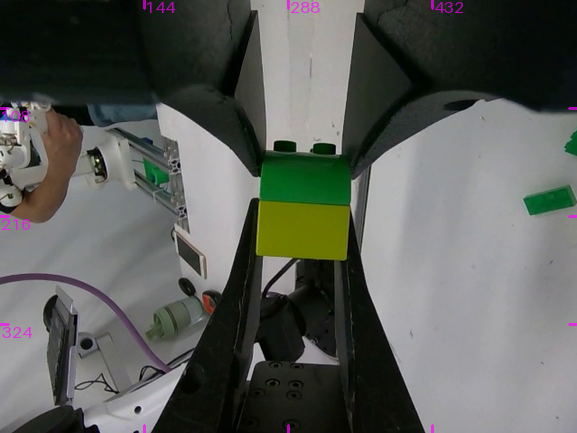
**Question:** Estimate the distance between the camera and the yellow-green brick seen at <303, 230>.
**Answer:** 122 mm

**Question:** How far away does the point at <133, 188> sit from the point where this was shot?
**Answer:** 1036 mm

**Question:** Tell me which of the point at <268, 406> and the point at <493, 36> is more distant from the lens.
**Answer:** The point at <268, 406>

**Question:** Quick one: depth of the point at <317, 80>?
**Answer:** 429 mm

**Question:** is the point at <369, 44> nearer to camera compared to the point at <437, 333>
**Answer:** Yes

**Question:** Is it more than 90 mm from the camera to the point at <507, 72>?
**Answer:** No

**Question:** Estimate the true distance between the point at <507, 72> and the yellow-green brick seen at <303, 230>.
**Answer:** 87 mm

